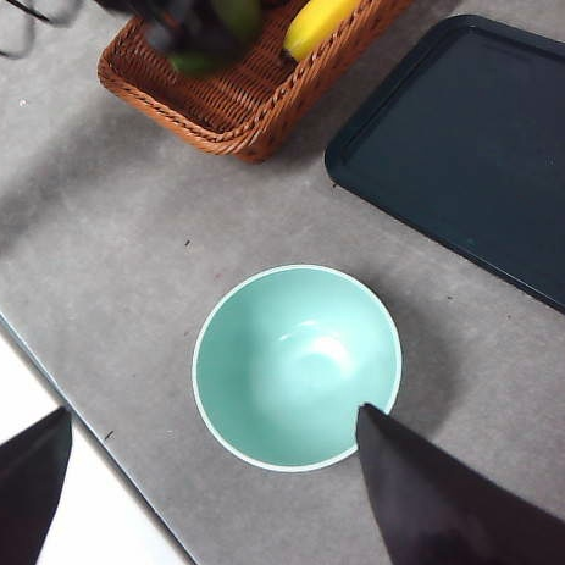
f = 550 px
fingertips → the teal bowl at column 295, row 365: 244 mm
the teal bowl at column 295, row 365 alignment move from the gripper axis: 54 mm right, 104 mm down
